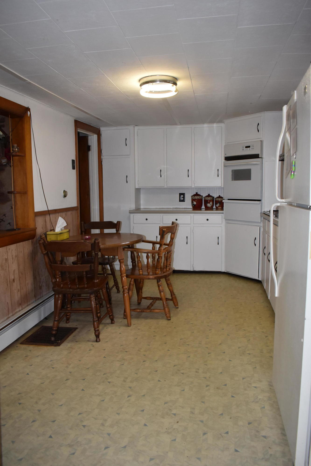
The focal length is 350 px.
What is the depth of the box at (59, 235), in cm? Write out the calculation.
Edges: (46, 237), (69, 234)
True size ≈ 21.5 cm
Size in pixels = √((69 - 46)² + (237 - 234)²) = 23 px
Depth = focal length × true size / size in pixels = 350 × 21.5 / 23 = 327.2 cm
